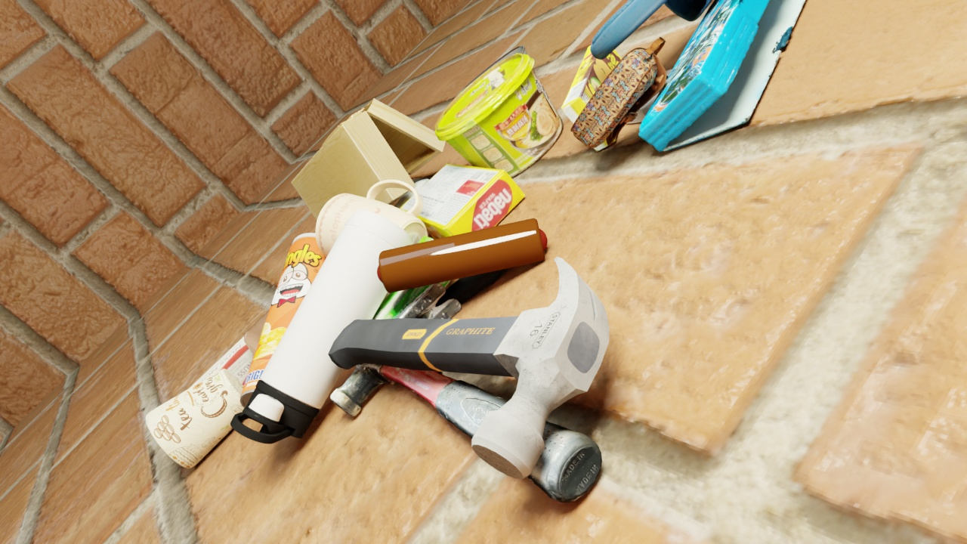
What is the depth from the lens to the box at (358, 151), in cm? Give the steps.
Edge pixels: (404, 115), (315, 217)
Actual span across the line of sight: about 20.5 cm
Span in pixels = sqrt((404 - 315)^2 + (217 - 115)^2) = 135 px
Focal length: about 690 px
Distance from the camera = focal length * actual span / span in pixels = 690 * 20.5 / 135 = 104.8 cm
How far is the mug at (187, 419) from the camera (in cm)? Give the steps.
Edge pixels: (154, 440), (240, 387)
Actual span across the line of sight: about 12.2 cm
Span in pixels = sqrt((240 - 154)^2 + (440 - 387)^2) = 101 px
Distance from the camera = focal length * actual span / span in pixels = 690 * 12.2 / 101 = 83.3 cm
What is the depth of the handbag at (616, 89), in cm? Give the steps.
Edge pixels: (664, 41), (579, 140)
Actual span across the line of sight: about 12.6 cm
Span in pixels = sqrt((664 - 579)^2 + (140 - 41)^2) = 130 px
Distance from the camera = focal length * actual span / span in pixels = 690 * 12.6 / 130 = 66.9 cm
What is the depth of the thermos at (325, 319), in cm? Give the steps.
Edge pixels: (387, 220), (261, 443)
Actual span across the line of sight: about 23.9 cm
Span in pixels = sqrt((387 - 261)^2 + (443 - 220)^2) = 256 px
Distance from the camera = focal length * actual span / span in pixels = 690 * 23.9 / 256 = 64.4 cm
